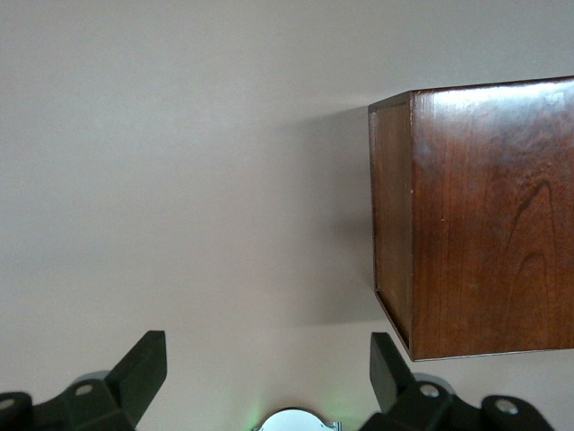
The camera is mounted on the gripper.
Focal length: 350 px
Quick one: depth of the surface at (92, 95)? Report lengths in cm.
59.1
Quick one: depth of the box at (483, 216)? Report lengths in cm.
42.1
Quick one: depth of the surface at (376, 152)? Report lengths in cm.
57.4
